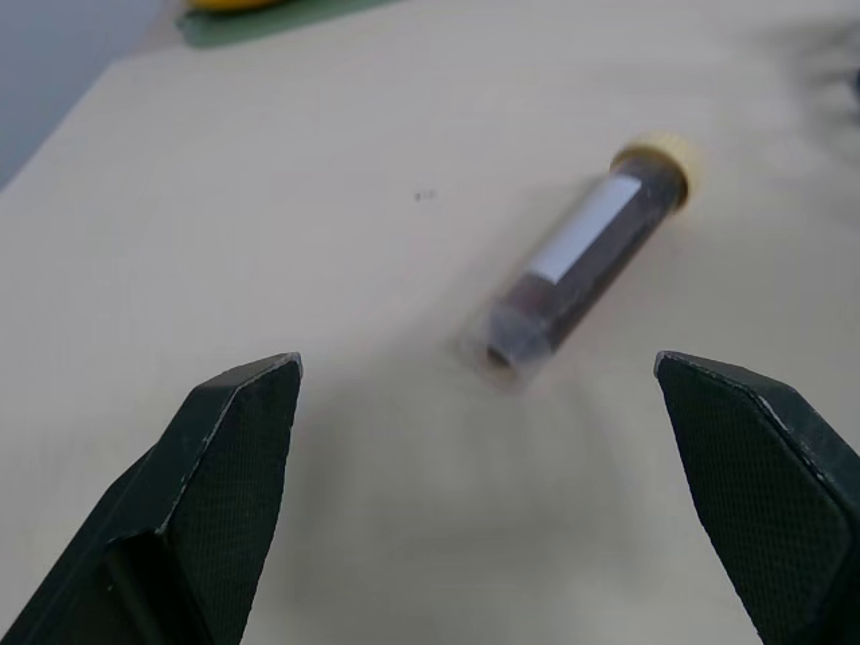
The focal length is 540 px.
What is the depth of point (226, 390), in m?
0.075
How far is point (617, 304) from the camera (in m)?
0.191
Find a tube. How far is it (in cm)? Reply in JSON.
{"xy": [579, 261], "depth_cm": 17.8}
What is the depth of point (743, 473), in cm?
7.5
